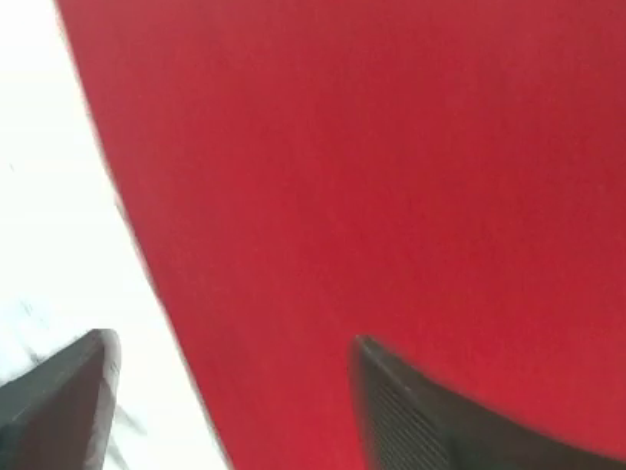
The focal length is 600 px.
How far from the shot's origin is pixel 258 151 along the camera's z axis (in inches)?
10.94

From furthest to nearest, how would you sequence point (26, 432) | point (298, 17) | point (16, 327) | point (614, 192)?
point (614, 192)
point (298, 17)
point (16, 327)
point (26, 432)

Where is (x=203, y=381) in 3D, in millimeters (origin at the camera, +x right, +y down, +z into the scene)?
(-50, 67, 268)

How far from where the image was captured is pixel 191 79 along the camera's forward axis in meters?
0.272

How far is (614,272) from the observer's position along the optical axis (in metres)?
0.319

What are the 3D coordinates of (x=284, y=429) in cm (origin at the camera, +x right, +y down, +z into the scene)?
(-1.3, 9.0, 27.5)

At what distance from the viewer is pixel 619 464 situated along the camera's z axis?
0.078m

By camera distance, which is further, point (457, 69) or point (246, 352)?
point (457, 69)

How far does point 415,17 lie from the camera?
298 mm

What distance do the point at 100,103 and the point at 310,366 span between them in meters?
0.153

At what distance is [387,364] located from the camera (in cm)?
12.0

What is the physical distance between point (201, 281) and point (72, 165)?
0.078 m

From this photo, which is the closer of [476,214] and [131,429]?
[131,429]

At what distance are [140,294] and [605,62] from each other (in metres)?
0.254

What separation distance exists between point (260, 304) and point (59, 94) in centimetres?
13.0

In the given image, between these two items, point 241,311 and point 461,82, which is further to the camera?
point 461,82

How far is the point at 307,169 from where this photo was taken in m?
0.283

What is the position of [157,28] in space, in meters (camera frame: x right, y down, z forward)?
(-0.070, -0.093, 0.269)

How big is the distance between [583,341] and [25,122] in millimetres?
287

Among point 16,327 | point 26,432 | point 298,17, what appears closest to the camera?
point 26,432

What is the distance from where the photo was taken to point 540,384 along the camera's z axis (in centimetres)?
30.9

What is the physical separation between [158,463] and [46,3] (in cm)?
21.2

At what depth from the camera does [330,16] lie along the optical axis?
11.36 inches
